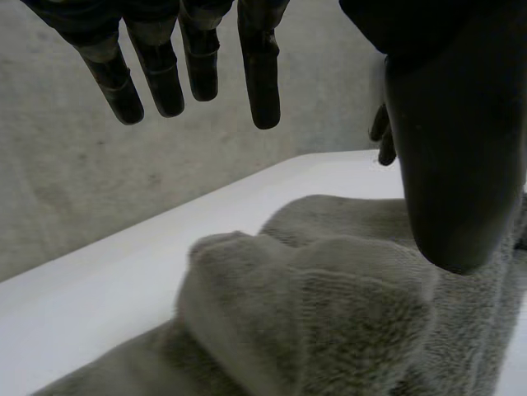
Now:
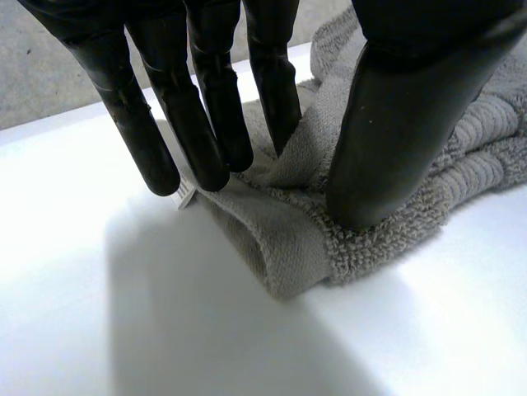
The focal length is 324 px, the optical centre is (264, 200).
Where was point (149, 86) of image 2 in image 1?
[22, 272]
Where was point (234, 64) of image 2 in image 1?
[127, 230]
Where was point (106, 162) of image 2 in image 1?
out of view
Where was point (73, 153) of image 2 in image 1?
out of view
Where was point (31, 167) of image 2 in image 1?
out of view
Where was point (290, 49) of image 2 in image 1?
[186, 204]
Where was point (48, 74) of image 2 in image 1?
out of view
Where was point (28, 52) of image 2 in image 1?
out of view
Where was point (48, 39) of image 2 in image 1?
out of view
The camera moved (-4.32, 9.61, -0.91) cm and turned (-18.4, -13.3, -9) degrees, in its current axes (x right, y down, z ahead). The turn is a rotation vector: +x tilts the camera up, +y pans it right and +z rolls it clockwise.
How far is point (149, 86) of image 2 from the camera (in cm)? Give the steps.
Match in image 1: (22, 272)
Lens distortion: small
Corrected for the turn = (22, 272) rotated by (18.4, 13.3, 9) degrees = (124, 136)
Shift in y = 136 - 86 = 50 px
Pixels from centre = 136 - 200 = -64 px
Depth = (focal length * move down - pixels from centre * move ahead) / shift = (324 * 9.61 - (-64) * (-0.91)) / 50 = (3113.64 - 58.24) / 50 = 3055.4 / 50 = 61.1 cm
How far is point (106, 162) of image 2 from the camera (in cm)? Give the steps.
Match in image 1: out of view, so can't triangulate
Estimated depth ≈ 32.2 cm
